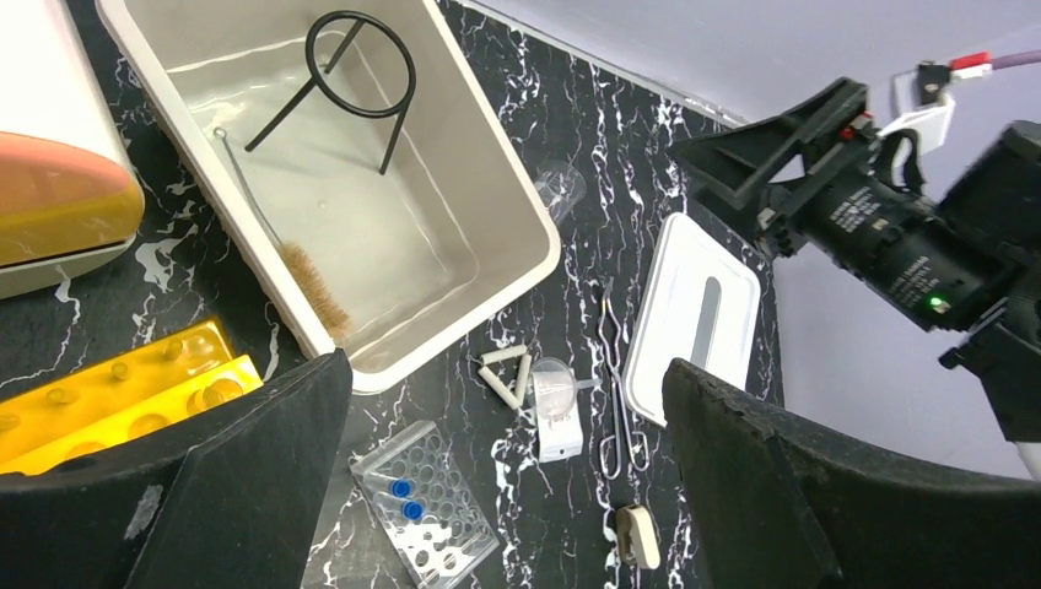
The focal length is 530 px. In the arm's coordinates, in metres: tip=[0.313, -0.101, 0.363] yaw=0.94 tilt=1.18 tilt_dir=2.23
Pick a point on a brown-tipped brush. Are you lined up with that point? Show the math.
Brown-tipped brush: at (312, 279)
Where the gripper would land if it went straight down: (267, 395)
Offset right in the image ≈ 0.025 m
Offset up in the image ≈ 0.099 m
Image right, in the arm's axes = (cos(yaw), sin(yaw)) = (cos(0.94), sin(0.94)) = (0.590, 0.808)
Image up, in the arm's axes = (-sin(yaw), cos(yaw)) = (-0.808, 0.590)
Move = offset right × image right + offset up × image up = 0.025 × (0.590, 0.808) + 0.099 × (-0.808, 0.590) = (-0.065, 0.079) m
New position = tip + move = (0.313, -0.101) + (-0.065, 0.079) = (0.248, -0.022) m
Distance to move = √((-0.065)² + 0.079²) = 0.102 m
Lined up (within 0.02 m)? 0.102 ≥ 0.02, so no
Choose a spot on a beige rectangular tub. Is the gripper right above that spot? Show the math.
Beige rectangular tub: at (427, 239)
Where the gripper would land if it went straight down: (267, 395)
Offset right in the image ≈ 0.131 m
Offset up in the image ≈ 0.154 m
Image right, in the arm's axes = (cos(yaw), sin(yaw)) = (cos(0.94), sin(0.94)) = (0.590, 0.808)
Image up, in the arm's axes = (-sin(yaw), cos(yaw)) = (-0.808, 0.590)
Move = offset right × image right + offset up × image up = 0.131 × (0.590, 0.808) + 0.154 × (-0.808, 0.590) = (-0.047, 0.197) m
New position = tip + move = (0.313, -0.101) + (-0.047, 0.197) = (0.266, 0.096) m
Distance to move = √((-0.047)² + 0.197²) = 0.203 m
Lined up (within 0.02 m)? 0.203 ≥ 0.02, so no
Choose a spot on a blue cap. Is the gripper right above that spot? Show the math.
Blue cap: at (410, 509)
Where the gripper would land if it went straight down: (267, 395)
Offset right in the image ≈ 0.092 m
Offset up in the image ≈ -0.084 m
Image right, in the arm's axes = (cos(yaw), sin(yaw)) = (cos(0.94), sin(0.94)) = (0.590, 0.808)
Image up, in the arm's axes = (-sin(yaw), cos(yaw)) = (-0.808, 0.590)
Move = offset right × image right + offset up × image up = 0.092 × (0.590, 0.808) + (-0.084) × (-0.808, 0.590) = (0.122, 0.025) m
New position = tip + move = (0.313, -0.101) + (0.122, 0.025) = (0.435, -0.076) m
Distance to move = √(0.122² + 0.025²) = 0.125 m
Lined up (within 0.02 m)? 0.125 ≥ 0.02, so no
